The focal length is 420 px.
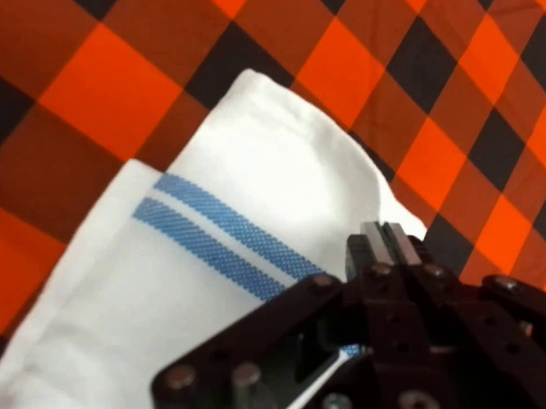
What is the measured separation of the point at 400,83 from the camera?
0.232 m

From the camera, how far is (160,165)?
189 millimetres

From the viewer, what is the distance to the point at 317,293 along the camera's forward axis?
114 mm

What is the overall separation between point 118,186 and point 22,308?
0.061 meters

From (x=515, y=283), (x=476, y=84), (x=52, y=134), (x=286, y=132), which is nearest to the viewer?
(x=515, y=283)

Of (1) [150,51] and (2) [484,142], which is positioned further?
(2) [484,142]

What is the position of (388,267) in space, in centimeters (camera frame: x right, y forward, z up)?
(3.6, 12.6, -2.0)

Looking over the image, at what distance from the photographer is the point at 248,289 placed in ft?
0.606

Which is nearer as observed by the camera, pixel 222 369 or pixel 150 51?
pixel 222 369

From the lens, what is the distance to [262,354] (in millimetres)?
93

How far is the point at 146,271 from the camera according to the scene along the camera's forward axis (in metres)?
0.178

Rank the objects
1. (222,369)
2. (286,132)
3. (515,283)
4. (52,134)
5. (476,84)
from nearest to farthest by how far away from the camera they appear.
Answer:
(222,369) → (515,283) → (52,134) → (286,132) → (476,84)

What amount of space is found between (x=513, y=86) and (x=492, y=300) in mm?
211

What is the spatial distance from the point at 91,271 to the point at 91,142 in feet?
0.174

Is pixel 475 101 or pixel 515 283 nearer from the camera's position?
pixel 515 283

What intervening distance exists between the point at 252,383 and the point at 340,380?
0.018 m

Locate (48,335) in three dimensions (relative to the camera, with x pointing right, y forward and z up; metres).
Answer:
(-0.087, 0.169, -0.051)

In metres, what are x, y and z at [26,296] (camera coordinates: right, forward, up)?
(-0.098, 0.174, -0.037)

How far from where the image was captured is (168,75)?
7.37 inches

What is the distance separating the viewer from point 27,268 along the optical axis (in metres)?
0.174

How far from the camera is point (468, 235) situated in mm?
260

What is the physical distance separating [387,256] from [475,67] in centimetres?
17.7
